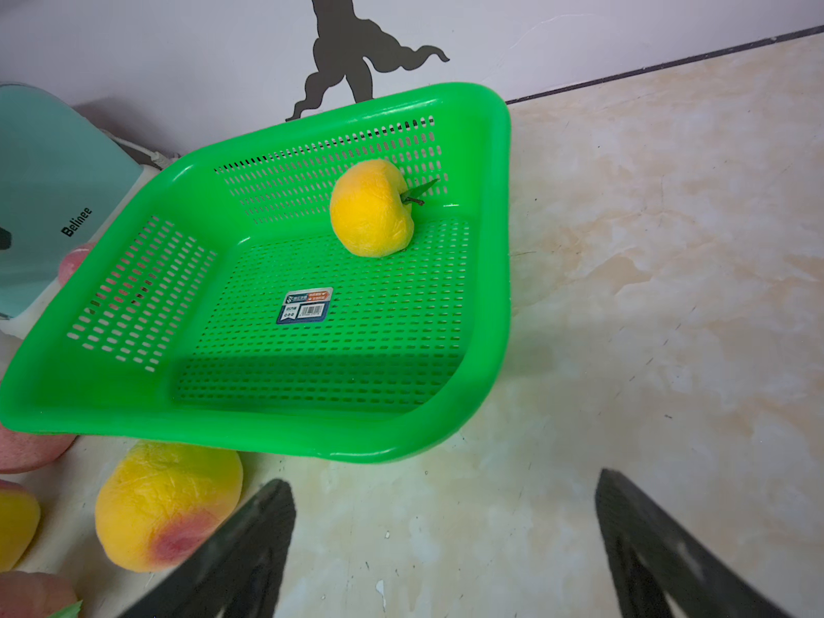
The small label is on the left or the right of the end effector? For the small label, it's left.
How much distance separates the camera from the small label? It's 33.4 cm away.
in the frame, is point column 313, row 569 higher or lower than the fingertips Point column 313, row 569 is lower in the frame.
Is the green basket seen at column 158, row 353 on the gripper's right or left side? The green basket? left.
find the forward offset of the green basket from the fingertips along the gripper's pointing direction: Approx. 21.3 cm.
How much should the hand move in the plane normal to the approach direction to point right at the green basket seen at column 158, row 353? You'd move 27.9 cm left and 10.4 cm down.
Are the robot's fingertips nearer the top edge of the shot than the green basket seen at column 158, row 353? No.
